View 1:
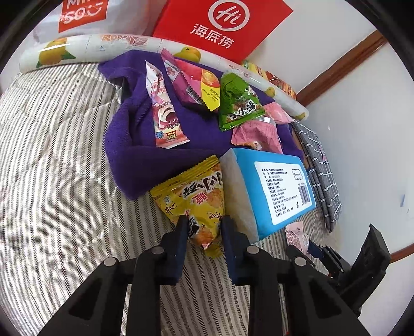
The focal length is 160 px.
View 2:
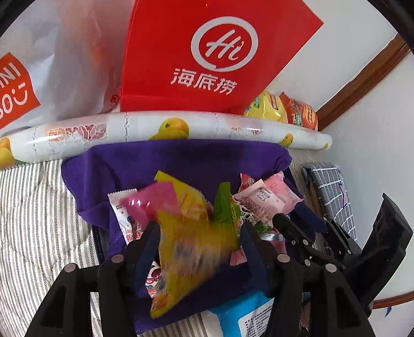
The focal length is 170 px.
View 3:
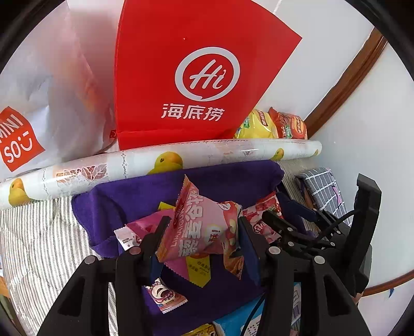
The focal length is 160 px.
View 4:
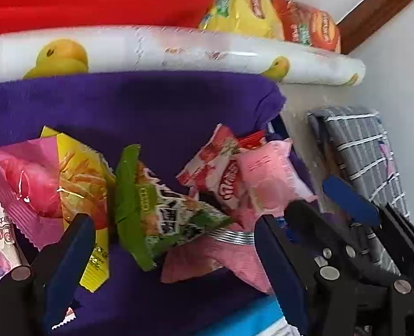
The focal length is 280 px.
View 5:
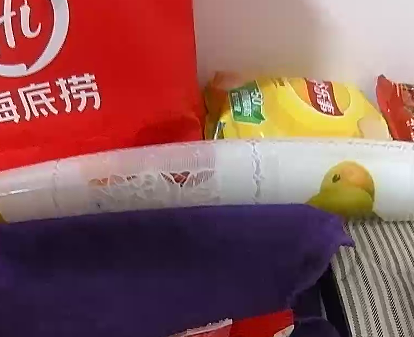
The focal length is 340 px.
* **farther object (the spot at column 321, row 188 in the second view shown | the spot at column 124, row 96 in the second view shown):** The spot at column 321, row 188 in the second view shown
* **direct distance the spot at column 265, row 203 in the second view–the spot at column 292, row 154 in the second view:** 0.255 metres
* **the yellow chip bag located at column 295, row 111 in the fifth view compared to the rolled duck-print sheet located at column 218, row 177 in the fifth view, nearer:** The rolled duck-print sheet
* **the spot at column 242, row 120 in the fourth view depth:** 0.287 metres
